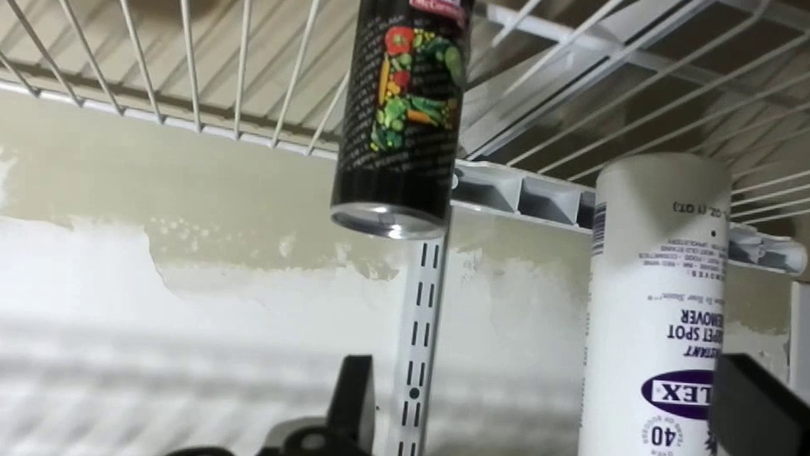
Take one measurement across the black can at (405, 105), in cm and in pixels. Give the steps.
Actual size ≈ 3.8 cm
Edges: (347, 97), (461, 113)
Apparent size = √((461 − 347)² + (113 − 97)²) = 115 px
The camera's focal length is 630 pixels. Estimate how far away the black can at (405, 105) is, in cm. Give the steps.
Depth = focal length × actual size ÷ apparent size = 630 × 3.8 ÷ 115 = 20.8 cm
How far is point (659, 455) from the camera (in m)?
0.350
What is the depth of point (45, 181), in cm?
43.5
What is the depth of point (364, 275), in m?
0.498
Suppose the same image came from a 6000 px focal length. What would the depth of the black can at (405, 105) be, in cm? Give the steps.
Depth = focal length × actual size ÷ apparent size = 6000 × 3.8 ÷ 115 = 198.3 cm
